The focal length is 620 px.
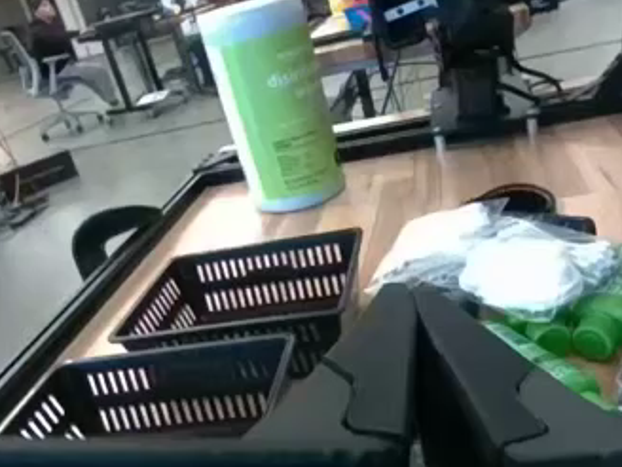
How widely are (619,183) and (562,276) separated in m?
0.234

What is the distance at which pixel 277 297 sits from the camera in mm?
506

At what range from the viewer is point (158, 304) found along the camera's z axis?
0.473 meters

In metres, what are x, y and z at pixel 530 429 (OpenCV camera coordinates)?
(0.022, 0.019, 0.059)

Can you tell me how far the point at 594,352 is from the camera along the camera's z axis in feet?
1.109

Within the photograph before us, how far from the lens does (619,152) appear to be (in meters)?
0.586

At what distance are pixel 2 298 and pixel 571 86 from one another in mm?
2932

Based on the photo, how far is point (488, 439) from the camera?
62 millimetres

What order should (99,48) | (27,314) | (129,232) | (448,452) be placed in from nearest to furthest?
(448,452)
(129,232)
(27,314)
(99,48)

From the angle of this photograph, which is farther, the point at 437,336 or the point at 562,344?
the point at 562,344

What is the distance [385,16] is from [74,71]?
15.632ft

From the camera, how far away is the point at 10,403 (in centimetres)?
46.5

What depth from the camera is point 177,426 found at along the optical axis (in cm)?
38.2

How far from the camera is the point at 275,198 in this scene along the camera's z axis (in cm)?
67.2

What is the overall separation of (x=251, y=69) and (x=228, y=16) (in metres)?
0.055

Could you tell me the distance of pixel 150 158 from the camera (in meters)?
4.376

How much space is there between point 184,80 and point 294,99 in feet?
15.366

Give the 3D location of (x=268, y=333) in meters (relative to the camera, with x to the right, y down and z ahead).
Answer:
(-0.026, 0.063, 0.394)

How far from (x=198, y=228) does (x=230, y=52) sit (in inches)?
7.92

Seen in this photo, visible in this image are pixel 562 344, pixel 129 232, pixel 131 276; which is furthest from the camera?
pixel 129 232

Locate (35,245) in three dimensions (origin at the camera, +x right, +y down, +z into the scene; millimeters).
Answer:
(-1548, 68, 3580)

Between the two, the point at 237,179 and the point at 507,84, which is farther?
the point at 237,179

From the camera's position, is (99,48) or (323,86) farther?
(99,48)
